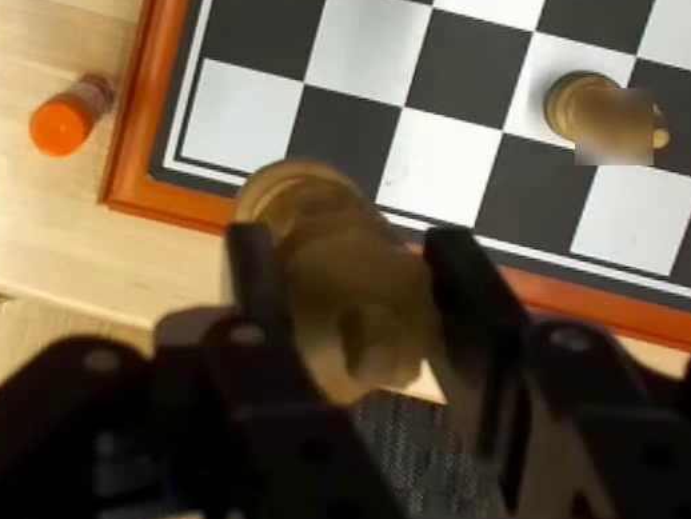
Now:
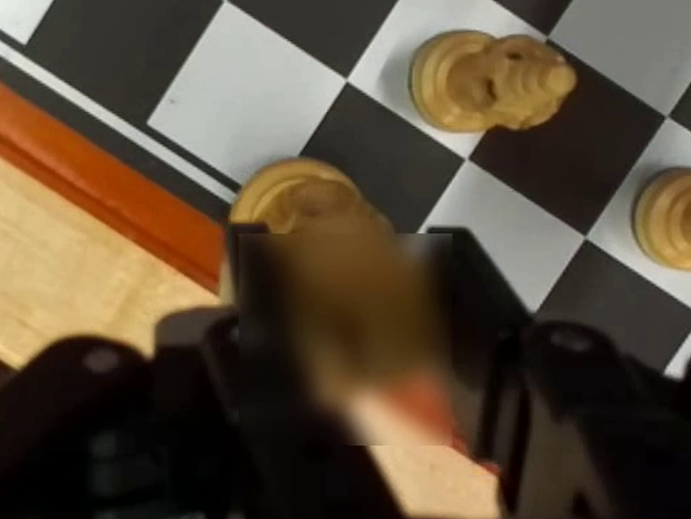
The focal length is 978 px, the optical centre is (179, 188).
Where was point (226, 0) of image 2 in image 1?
[403, 106]
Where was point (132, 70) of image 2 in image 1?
[355, 172]
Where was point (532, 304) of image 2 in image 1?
[677, 237]
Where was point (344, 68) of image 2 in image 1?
[499, 124]
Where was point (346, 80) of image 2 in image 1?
[502, 131]
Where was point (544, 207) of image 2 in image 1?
[667, 170]
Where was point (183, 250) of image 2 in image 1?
hidden
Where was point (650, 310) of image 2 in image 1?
out of view
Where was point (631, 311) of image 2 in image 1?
out of view
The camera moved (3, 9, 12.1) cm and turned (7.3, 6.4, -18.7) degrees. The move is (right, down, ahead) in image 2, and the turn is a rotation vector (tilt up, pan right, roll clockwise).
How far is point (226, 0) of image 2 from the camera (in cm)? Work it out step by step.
Same point in image 1: (403, 106)
Lens distortion: small
Corrected for the turn = (403, 106) rotated by (-7.3, -6.4, 18.7) degrees = (287, 286)
Disparity in y = 286 - 0 = 286 px
Pixels from centre = 286 - 188 = 98 px
Depth = (focal length × move down - pixels from centre × move ahead) / disparity = (978 × 9 - 98 × 12.1) / 286 = (8802 - 1185.8) / 286 = 7616.2 / 286 = 26.6 cm
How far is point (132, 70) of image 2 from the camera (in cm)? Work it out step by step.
Same point in image 1: (355, 172)
Lens distortion: small
Corrected for the turn = (355, 172) rotated by (-7.3, -6.4, 18.7) degrees = (223, 334)
Disparity in y = 334 - 70 = 264 px
Pixels from centre = 334 - 188 = 146 px
Depth = (focal length × move down - pixels from centre × move ahead) / disparity = (978 × 9 - 146 × 12.1) / 264 = (8802 - 1766.6) / 264 = 7035.4 / 264 = 26.6 cm
